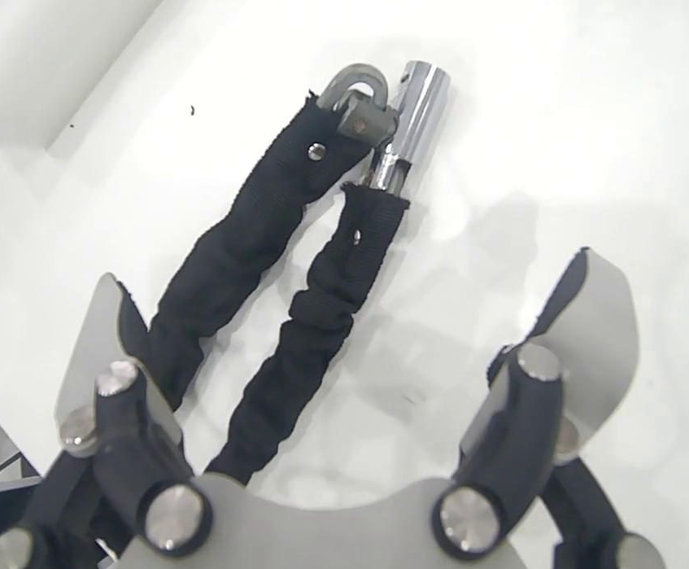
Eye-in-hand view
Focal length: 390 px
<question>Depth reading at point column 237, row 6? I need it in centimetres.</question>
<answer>16.3 cm.</answer>
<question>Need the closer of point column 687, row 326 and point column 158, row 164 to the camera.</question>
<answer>Point column 687, row 326.</answer>
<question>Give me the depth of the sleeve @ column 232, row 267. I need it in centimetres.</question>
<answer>16.7 cm.</answer>
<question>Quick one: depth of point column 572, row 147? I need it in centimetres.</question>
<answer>14.6 cm.</answer>
